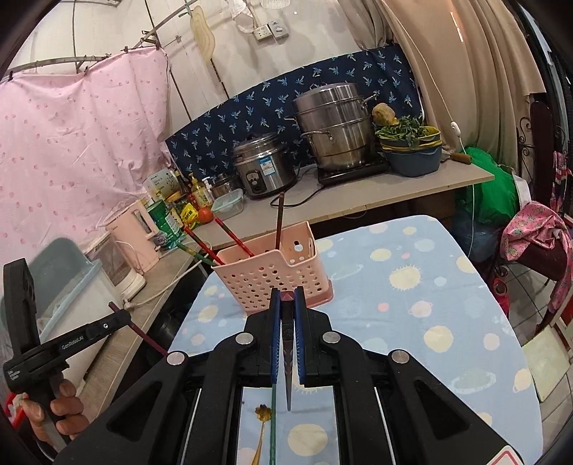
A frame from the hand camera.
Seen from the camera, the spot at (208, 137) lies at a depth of 1109 mm.
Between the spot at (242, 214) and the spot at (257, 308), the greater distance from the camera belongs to the spot at (242, 214).
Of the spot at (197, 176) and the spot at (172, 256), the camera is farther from the spot at (197, 176).
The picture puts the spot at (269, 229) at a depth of 695 mm.
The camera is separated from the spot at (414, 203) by 690 mm.
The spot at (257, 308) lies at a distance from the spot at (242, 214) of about 554 mm.
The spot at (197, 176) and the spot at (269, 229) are 854 mm apart.
